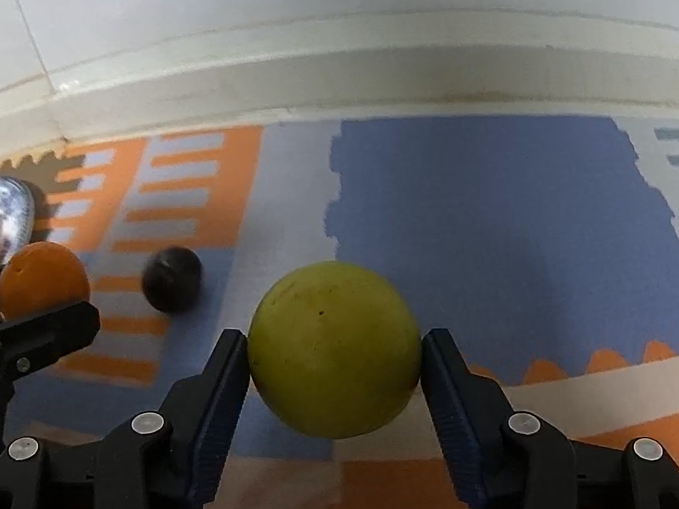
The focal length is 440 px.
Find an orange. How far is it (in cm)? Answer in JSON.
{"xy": [42, 278], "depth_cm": 13.4}
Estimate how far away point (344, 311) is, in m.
0.099
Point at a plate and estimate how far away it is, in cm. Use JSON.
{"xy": [6, 200], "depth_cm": 25.8}
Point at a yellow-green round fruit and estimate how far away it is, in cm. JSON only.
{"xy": [334, 358], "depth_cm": 9.6}
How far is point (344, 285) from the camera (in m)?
0.105
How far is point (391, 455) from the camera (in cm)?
13.6
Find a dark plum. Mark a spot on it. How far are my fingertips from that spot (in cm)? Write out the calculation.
Where the fingertips would meet: pixel (339, 342), depth ≈ 12.9 cm
Dark plum: pixel (172, 278), depth ≈ 17.7 cm
Forward = object depth - fingertip depth = 17.7 - 12.9 = 4.8 cm
Right of the fingertips ≈ -7.0 cm
Down from the fingertips ≈ -1.2 cm
Total distance = √(forward² + right² + down²) = √(4.8² + (-7.0)² + (-1.2)²) = 8.6 cm
